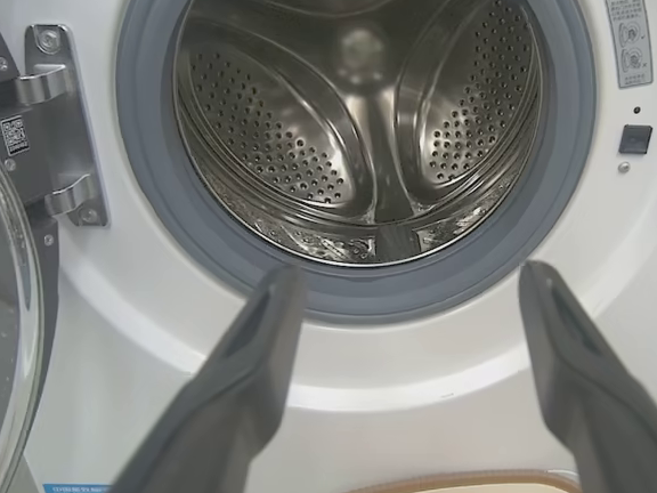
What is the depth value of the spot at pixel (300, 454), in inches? 20.8 inches.
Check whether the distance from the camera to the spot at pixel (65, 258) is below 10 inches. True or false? False.
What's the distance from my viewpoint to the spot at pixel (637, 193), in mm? That's 405 millimeters.
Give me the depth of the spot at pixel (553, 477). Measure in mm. Maybe 518 millimeters.
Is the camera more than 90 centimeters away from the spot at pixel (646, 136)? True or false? False.
